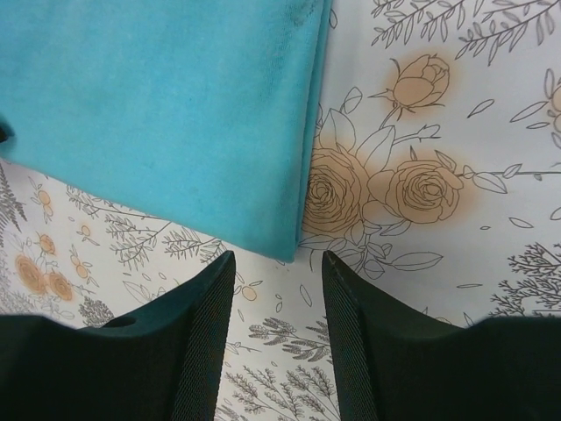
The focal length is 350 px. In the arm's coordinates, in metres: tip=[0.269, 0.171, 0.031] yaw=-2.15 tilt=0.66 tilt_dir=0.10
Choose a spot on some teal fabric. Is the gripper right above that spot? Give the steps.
Teal fabric: pixel (172, 109)
Where the gripper would land: (292, 244)
Offset right in the image ≈ -0.058 m
Offset up in the image ≈ 0.060 m
Image right, in the arm's axes = (cos(yaw), sin(yaw)) = (cos(-2.15), sin(-2.15)) = (-0.547, -0.837)
Image up, in the arm's axes = (-sin(yaw), cos(yaw)) = (0.837, -0.547)
Move = offset right × image right + offset up × image up = -0.058 × (-0.547, -0.837) + 0.060 × (0.837, -0.547) = (0.082, 0.016) m
Goal = tip + move = (0.269, 0.171) + (0.082, 0.016) = (0.351, 0.187) m
Distance to move = √(0.082² + 0.016²) = 0.084 m
Lined up (within 0.02 m)? 0.084 ≥ 0.02, so no
